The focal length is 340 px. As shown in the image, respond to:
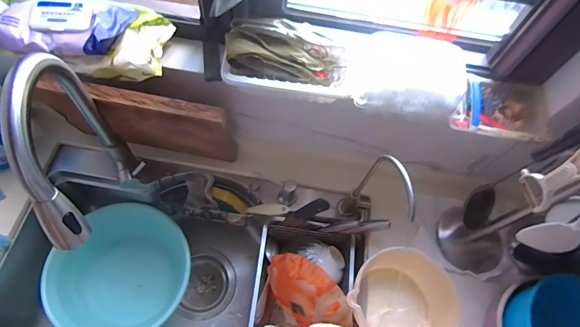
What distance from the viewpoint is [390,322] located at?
0.67 meters

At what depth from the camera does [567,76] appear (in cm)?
58.6

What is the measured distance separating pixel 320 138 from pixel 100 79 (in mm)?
478

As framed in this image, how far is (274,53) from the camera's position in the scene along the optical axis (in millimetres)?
561

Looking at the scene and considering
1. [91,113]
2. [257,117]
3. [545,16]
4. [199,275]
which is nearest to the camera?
[545,16]

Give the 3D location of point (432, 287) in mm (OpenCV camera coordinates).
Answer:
(263, 230, 629)

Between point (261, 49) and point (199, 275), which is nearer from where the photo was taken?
point (261, 49)

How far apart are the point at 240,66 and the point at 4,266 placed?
65.2 centimetres

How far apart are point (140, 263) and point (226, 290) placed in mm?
237

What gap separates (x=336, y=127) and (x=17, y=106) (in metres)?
0.60

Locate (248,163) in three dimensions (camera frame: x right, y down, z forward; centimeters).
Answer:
(-10.3, 0.1, 82.6)

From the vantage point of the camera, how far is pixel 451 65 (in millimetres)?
568

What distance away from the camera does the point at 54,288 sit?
758mm

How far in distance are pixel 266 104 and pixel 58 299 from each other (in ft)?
2.19

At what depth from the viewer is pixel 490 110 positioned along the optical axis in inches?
24.84

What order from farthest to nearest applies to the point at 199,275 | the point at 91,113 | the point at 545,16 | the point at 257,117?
the point at 199,275 > the point at 257,117 > the point at 91,113 > the point at 545,16

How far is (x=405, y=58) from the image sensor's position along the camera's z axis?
1.940 feet

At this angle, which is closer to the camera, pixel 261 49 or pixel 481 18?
pixel 261 49

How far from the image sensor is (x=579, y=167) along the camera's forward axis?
0.45 metres

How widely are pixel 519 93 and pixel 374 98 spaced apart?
11.71 inches

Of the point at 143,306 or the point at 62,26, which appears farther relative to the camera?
the point at 143,306

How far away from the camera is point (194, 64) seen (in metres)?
0.64

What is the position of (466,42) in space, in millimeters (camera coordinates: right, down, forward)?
(330, -226, 666)
